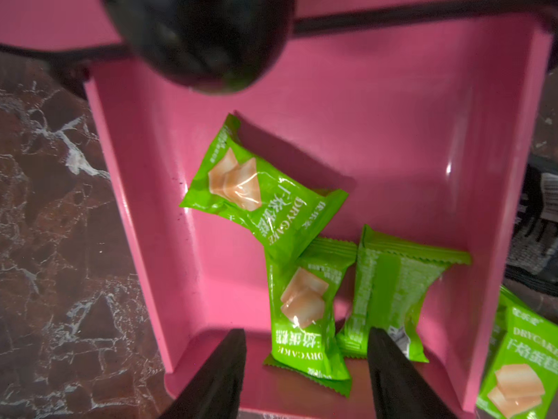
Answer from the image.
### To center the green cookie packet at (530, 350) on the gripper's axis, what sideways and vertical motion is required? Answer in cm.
Right: 14.0 cm and down: 5.2 cm

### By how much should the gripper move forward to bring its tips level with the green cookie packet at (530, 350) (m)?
0.032 m

